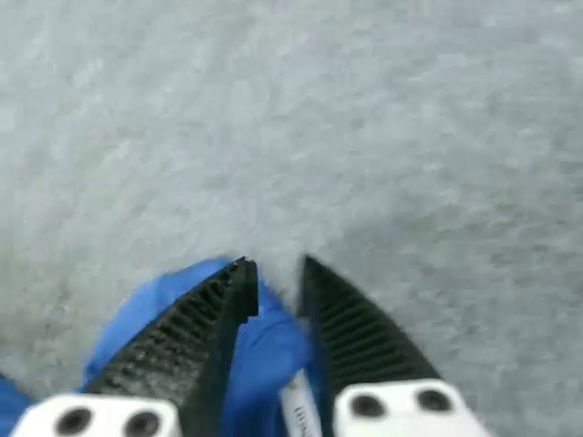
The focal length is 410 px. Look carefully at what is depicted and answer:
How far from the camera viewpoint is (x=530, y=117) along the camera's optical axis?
0.153 metres

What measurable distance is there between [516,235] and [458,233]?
0.020m

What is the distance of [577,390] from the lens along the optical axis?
0.140m

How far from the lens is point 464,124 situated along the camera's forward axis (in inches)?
6.21

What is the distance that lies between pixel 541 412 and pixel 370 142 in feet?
0.371

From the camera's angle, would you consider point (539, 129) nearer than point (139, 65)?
Yes

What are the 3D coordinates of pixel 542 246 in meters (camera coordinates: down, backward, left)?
(0.012, -0.148, -0.091)

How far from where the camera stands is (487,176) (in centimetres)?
15.4

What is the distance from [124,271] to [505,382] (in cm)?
15.3

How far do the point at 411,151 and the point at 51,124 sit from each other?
0.162 metres

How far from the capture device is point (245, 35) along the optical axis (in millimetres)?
178

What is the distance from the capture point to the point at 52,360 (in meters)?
0.170

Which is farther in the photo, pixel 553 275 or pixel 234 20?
pixel 234 20

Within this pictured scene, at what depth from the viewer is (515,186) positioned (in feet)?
0.498

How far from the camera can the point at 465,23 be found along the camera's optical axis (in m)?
0.158

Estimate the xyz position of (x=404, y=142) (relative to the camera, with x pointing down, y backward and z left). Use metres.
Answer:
(-0.027, -0.162, -0.046)

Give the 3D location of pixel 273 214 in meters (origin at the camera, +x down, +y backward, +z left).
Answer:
(0.001, -0.170, 0.005)

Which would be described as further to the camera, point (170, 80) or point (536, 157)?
point (170, 80)

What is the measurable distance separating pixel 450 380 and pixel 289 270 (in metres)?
0.070

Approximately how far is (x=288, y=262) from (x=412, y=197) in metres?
0.055

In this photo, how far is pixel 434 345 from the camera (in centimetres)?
15.2
